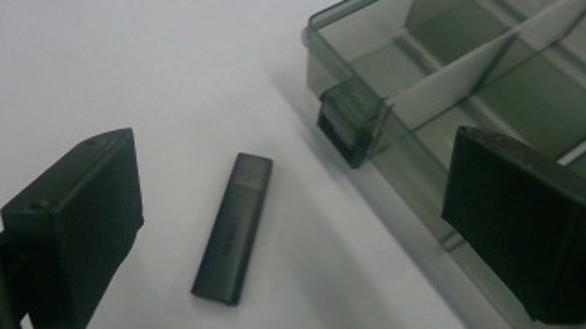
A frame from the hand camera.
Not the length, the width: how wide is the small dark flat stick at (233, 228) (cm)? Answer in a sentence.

Measured across, the small dark flat stick at (233, 228) comes to 1.6 centimeters.

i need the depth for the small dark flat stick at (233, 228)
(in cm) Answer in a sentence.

Measured from the camera, the small dark flat stick at (233, 228) is 15.4 centimeters away.

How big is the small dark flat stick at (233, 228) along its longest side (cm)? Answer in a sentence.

Along its longest axis, the small dark flat stick at (233, 228) measures 6.1 centimeters.

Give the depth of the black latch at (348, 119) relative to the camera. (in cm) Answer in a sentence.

The black latch at (348, 119) lies at roughly 15.1 centimeters from the camera.

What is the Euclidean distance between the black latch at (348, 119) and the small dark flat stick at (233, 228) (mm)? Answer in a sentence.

Measured in 3D, the distance from the black latch at (348, 119) to the small dark flat stick at (233, 228) is 61 millimeters.

